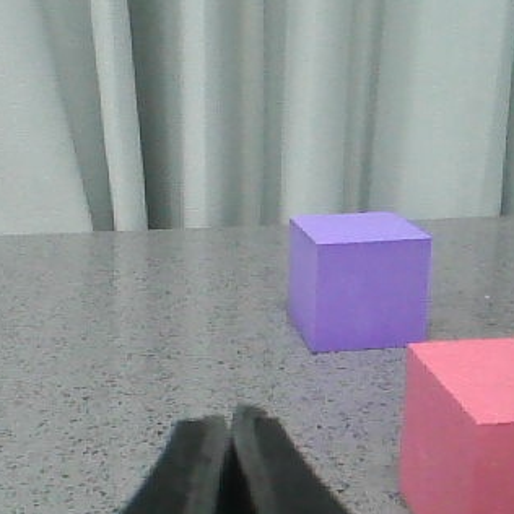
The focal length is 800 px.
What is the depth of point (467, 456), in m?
0.232
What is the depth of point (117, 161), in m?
0.639
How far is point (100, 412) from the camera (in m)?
0.355
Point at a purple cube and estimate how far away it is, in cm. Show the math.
Position in the image: (360, 265)
Endpoints: (290, 282), (428, 282)
Span in the image = 428 - 290 = 138 px
Real span ≈ 7.6 cm
Distance = focal length * real span / span in the image = 800 * 7.6 / 138 = 44.1 cm
